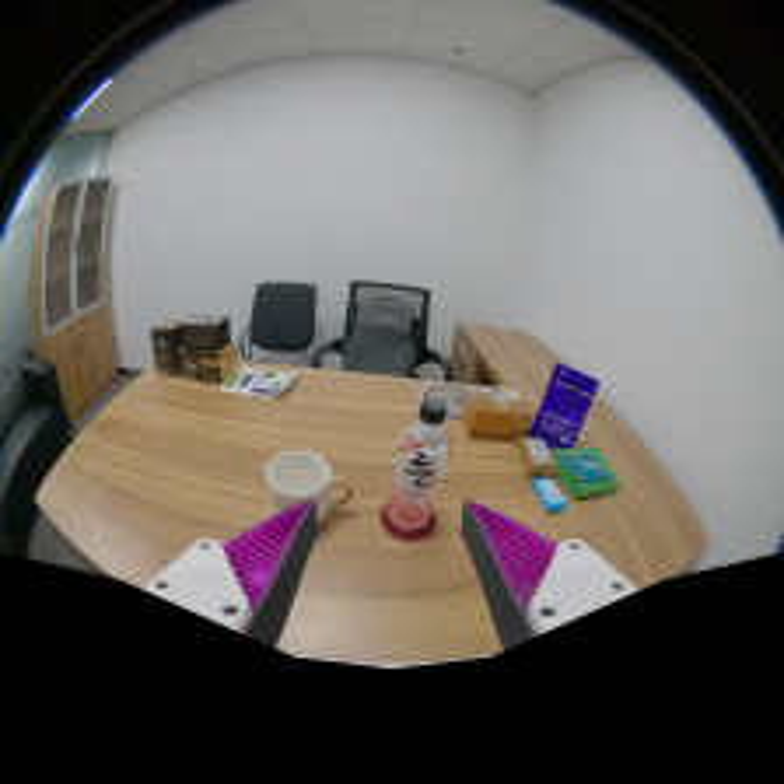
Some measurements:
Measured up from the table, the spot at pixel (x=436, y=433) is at nineteen centimetres.
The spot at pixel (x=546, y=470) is two centimetres above the table.
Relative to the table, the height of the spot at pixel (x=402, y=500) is eight centimetres.
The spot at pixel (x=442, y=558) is zero centimetres above the table.
